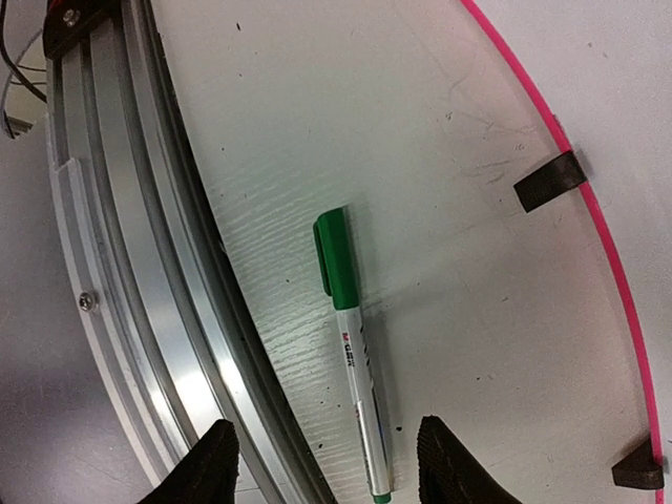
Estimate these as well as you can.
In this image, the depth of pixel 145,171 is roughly 16.6cm.
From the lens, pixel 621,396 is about 13.2cm away.
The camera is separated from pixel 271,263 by 16.4cm.
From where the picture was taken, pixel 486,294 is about 14.7cm away.
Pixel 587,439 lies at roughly 13.4cm from the camera.
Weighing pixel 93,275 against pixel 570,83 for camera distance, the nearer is pixel 570,83.
